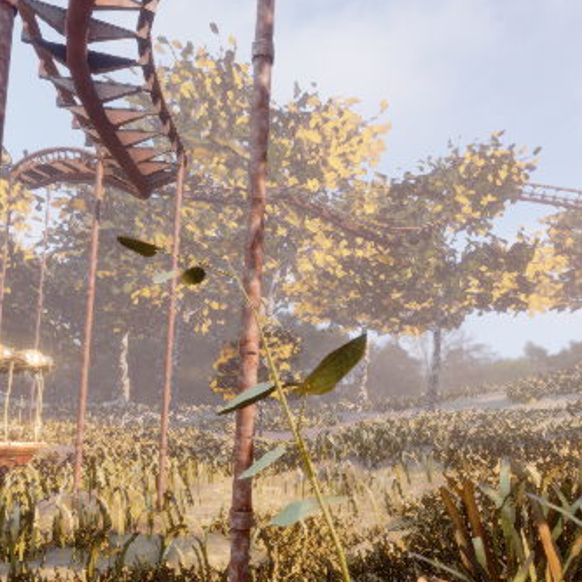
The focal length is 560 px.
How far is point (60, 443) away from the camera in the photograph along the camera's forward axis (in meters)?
29.8

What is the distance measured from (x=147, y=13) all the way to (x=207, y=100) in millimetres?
55189

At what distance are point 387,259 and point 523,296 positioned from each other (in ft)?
38.2

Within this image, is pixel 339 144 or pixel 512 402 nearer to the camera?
pixel 512 402

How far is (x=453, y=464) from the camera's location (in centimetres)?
1616

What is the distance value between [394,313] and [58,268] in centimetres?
4072

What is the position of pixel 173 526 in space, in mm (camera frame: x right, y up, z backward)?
(-2418, -4853, -10752)

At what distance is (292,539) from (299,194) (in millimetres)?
42708

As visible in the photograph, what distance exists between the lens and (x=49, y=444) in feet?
98.5

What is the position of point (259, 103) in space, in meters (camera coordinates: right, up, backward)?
(-0.29, 1.55, -5.10)

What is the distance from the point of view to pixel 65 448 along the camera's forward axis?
28.7 meters

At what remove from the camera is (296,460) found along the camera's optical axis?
790 inches

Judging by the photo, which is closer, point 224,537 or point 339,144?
point 224,537

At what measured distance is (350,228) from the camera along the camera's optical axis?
144 feet

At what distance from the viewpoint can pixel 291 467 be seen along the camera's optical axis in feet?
61.5

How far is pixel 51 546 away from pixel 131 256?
2032 inches

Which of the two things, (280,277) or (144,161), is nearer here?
(144,161)

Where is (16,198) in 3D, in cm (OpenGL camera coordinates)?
(-3435, 1106, -7088)

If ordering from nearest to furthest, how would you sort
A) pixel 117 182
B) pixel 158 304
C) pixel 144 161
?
pixel 144 161 → pixel 117 182 → pixel 158 304

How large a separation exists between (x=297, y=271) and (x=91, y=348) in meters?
25.6

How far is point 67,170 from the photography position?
24.1 meters

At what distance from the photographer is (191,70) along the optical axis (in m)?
63.0

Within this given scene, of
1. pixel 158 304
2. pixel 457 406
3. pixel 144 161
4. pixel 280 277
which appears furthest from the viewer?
pixel 158 304
